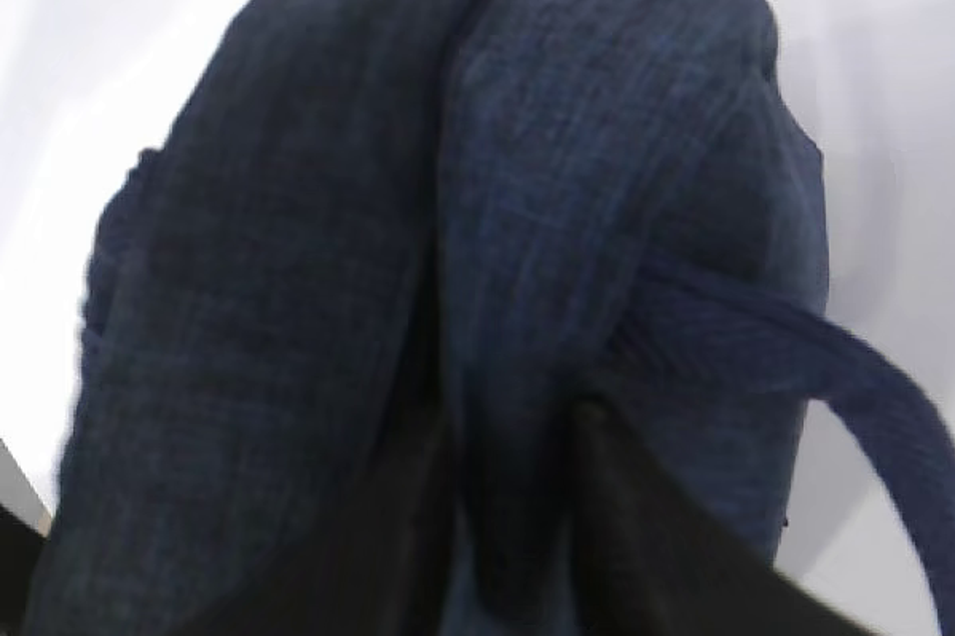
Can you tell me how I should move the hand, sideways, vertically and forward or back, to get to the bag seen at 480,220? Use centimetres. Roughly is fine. 0cm left, 4cm up and 0cm forward
